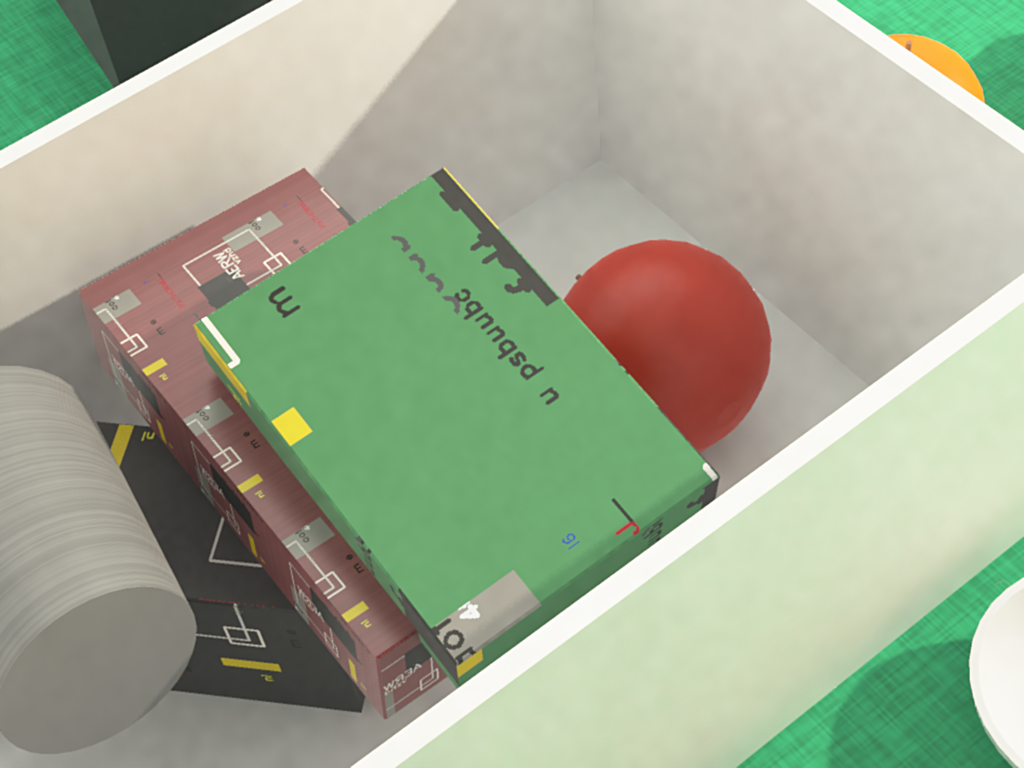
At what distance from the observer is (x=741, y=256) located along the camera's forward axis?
0.713 m

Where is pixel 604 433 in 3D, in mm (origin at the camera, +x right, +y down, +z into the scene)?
(28, 15, 517)

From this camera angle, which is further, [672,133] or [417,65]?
[672,133]

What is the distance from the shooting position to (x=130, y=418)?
0.678 metres

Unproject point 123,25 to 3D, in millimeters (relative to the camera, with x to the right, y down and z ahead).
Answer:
(-176, -162, 779)

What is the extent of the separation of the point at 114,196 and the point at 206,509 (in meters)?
0.114

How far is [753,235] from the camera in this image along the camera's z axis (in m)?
0.695

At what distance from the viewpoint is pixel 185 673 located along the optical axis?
614 millimetres

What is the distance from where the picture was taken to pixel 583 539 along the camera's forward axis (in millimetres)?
501

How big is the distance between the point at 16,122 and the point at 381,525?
1.336 ft

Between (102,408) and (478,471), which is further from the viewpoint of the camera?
(102,408)

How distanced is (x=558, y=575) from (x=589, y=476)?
3.3 centimetres

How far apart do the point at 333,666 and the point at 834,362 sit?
242 mm

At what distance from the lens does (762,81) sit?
24.67 inches

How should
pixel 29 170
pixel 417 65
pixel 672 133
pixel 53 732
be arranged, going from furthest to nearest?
pixel 672 133, pixel 417 65, pixel 29 170, pixel 53 732

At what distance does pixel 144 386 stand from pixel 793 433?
0.834 feet

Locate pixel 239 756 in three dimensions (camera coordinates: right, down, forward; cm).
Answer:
(-9.7, 13.2, 61.1)

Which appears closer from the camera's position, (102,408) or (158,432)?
(158,432)

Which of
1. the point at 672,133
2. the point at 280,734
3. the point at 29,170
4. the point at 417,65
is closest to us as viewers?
the point at 29,170

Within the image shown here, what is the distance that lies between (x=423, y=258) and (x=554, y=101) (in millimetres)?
199

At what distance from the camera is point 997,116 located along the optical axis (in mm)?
538

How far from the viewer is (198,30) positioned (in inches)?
31.60

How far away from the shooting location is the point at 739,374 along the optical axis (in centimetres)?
62.2
